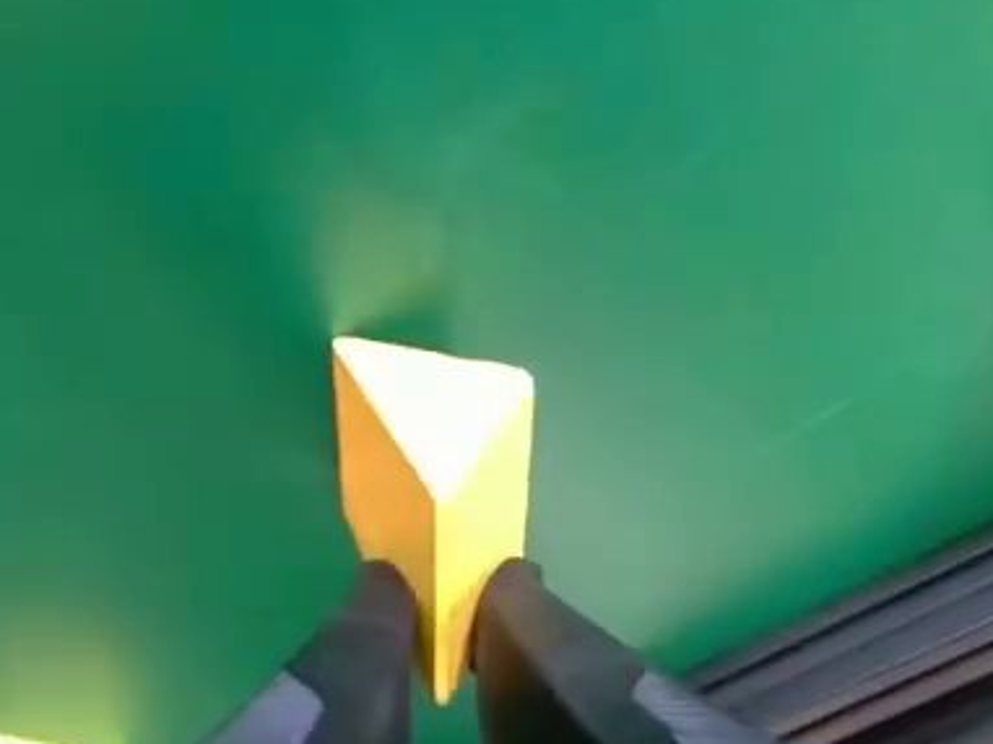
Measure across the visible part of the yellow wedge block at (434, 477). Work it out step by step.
Actual span ~ 4.4 cm
Edge pixels: (434, 352), (434, 693)
Span in the image = 693 - 352 = 341 px
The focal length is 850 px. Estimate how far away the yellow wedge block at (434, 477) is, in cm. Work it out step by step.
Distance from the camera = focal length * actual span / span in the image = 850 * 4.4 / 341 = 11.0 cm
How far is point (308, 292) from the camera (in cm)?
11.3
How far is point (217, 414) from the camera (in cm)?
12.2
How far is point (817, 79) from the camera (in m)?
0.106
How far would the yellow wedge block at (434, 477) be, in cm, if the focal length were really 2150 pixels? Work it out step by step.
Distance from the camera = focal length * actual span / span in the image = 2150 * 4.4 / 341 = 27.7 cm
